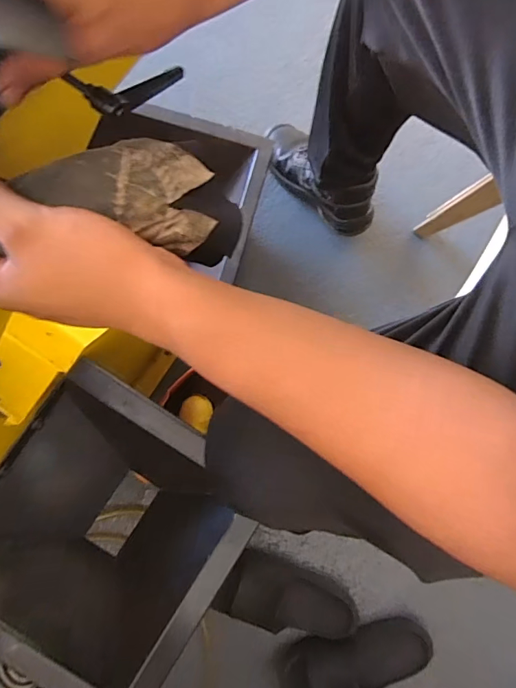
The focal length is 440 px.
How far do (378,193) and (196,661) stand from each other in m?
1.001

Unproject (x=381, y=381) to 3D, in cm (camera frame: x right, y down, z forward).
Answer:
(6.2, 1.8, 22.2)

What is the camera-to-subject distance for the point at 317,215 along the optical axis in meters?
0.906

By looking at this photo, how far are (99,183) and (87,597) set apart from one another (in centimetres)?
45.5

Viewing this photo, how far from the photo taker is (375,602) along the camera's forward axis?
837 mm

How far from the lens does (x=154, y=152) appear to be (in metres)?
0.267

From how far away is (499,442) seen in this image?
0.219m

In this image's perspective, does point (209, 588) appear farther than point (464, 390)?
Yes

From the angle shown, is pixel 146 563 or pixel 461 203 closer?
pixel 146 563

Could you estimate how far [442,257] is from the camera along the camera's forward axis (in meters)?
0.892

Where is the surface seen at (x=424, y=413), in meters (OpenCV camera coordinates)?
(0.083, 0.033, 0.219)

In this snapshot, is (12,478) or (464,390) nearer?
(464,390)

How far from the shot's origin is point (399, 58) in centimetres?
42.9

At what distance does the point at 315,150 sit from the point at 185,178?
548mm

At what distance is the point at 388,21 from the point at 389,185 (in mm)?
535

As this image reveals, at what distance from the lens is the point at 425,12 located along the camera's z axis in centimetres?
36.8

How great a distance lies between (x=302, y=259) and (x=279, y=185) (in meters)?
0.170

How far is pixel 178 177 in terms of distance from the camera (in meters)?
0.268

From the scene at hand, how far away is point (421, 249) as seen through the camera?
89.8cm

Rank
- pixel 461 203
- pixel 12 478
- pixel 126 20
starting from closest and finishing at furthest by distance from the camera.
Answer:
pixel 126 20
pixel 12 478
pixel 461 203

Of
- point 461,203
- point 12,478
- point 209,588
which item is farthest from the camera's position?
point 461,203

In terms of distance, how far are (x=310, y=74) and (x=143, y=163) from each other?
83.8 cm

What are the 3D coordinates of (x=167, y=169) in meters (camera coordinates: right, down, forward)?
(-0.057, -0.110, 0.266)
